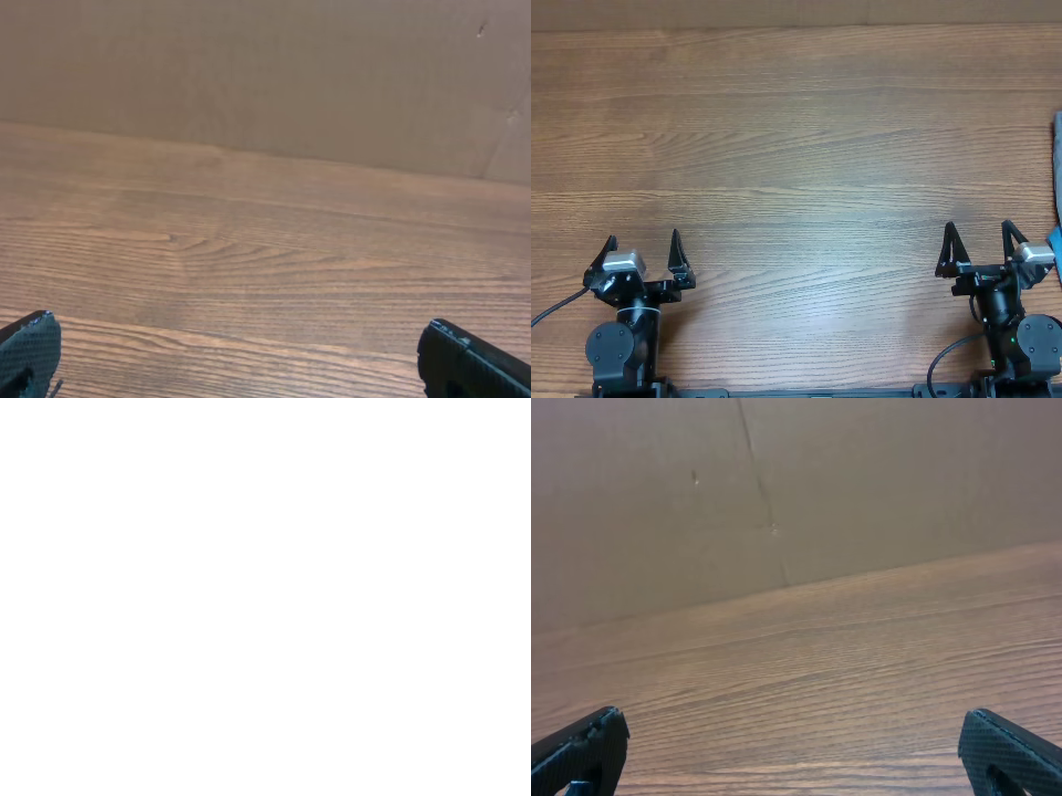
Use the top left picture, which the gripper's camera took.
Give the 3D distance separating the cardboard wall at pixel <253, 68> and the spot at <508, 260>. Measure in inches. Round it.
16
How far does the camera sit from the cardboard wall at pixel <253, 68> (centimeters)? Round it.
55
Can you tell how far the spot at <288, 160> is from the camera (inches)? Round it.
24
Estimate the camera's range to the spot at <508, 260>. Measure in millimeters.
445
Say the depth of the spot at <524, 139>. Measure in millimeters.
608
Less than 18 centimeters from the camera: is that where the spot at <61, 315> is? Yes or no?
No
